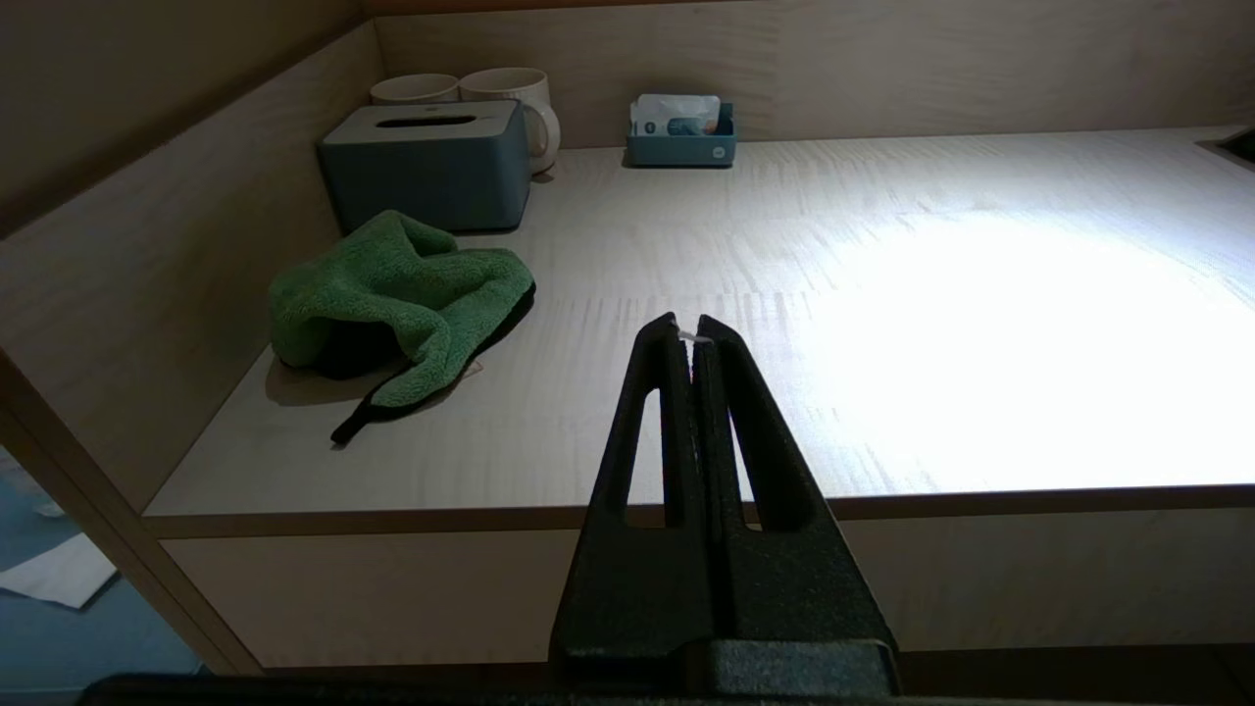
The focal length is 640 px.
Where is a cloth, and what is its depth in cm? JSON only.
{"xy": [403, 295], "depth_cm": 42.3}
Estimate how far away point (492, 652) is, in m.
0.427
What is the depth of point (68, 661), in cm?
52.6
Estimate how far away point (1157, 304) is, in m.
0.459
